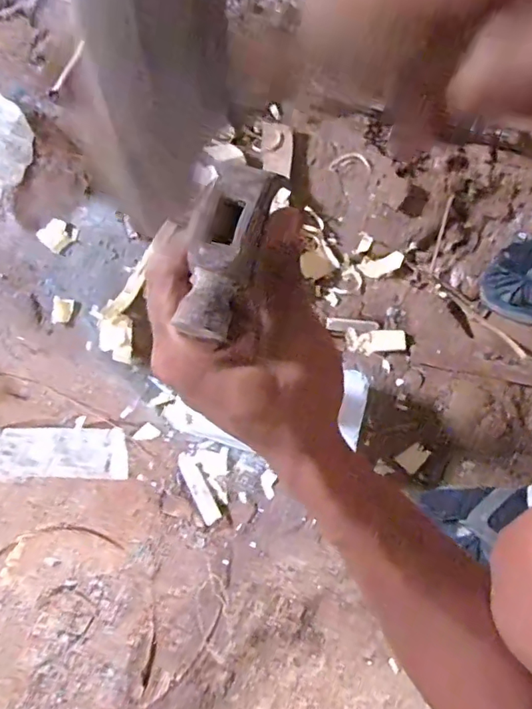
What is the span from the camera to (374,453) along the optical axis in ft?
2.002

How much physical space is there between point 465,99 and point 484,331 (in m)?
0.540

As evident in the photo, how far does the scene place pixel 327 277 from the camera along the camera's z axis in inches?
27.13

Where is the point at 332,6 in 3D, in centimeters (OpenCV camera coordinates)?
(1.9, -10.2, 14.4)

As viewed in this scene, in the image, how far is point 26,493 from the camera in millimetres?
569

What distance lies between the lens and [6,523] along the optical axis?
55.9 centimetres

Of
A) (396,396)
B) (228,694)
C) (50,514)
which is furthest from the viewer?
(396,396)

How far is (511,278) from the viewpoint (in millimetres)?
621

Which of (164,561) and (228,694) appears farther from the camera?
(164,561)

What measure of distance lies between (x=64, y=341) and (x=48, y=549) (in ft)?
0.806

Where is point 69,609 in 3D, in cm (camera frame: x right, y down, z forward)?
(-22.3, 28.9, 55.8)

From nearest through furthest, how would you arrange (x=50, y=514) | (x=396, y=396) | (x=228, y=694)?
(x=228, y=694), (x=50, y=514), (x=396, y=396)

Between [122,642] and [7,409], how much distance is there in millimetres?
299

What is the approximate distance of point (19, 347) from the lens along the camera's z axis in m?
0.610

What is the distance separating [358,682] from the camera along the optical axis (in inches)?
19.79

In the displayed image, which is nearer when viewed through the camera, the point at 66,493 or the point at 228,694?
the point at 228,694

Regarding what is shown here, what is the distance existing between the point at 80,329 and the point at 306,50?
54.0cm

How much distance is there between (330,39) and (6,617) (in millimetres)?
630

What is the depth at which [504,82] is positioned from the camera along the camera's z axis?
0.144 meters

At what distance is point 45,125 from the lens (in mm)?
651

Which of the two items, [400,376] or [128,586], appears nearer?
[128,586]

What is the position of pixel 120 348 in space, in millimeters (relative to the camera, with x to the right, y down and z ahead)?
(-186, -7, 627)

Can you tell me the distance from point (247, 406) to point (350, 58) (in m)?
0.144
